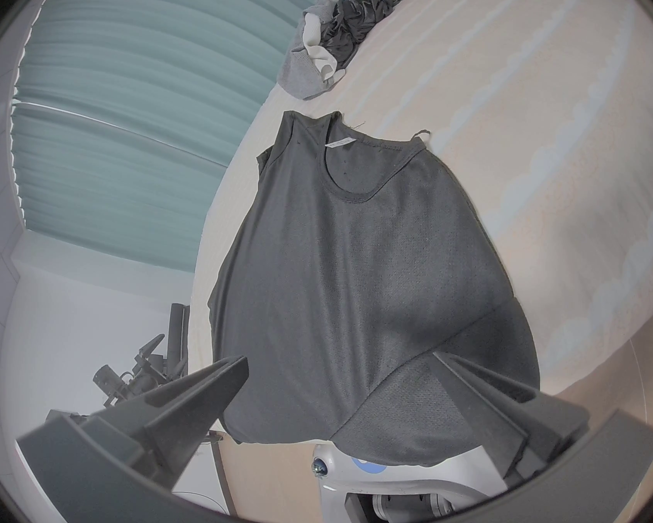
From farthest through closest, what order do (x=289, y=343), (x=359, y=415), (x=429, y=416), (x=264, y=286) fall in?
(x=264, y=286)
(x=289, y=343)
(x=359, y=415)
(x=429, y=416)

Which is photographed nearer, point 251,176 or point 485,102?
point 485,102

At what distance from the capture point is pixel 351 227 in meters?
0.187

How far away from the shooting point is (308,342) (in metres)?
0.200

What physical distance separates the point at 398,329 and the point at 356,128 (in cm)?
23.1

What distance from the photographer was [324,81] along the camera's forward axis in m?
0.288

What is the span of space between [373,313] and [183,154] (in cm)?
191.5

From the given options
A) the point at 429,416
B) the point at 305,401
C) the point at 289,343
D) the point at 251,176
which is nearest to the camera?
the point at 429,416

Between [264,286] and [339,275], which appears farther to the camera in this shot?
[264,286]

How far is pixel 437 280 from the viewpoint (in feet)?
0.372

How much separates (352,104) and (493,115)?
0.203m

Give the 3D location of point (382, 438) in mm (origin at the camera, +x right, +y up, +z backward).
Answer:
(41, -134, -118)

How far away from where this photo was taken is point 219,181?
162.8 centimetres

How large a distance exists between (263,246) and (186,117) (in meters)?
1.597

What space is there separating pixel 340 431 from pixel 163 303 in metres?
2.778

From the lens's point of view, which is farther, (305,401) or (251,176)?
(251,176)

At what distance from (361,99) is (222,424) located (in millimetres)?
701

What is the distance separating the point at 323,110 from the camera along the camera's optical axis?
0.302m

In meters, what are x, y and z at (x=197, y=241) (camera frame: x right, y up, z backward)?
(-1.502, 0.223, -2.098)

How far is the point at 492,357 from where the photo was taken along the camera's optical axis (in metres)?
0.078

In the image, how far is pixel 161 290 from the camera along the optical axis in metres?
2.075

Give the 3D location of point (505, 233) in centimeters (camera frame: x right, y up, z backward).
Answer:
(10.1, 1.6, -8.9)

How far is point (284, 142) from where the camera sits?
0.369 metres
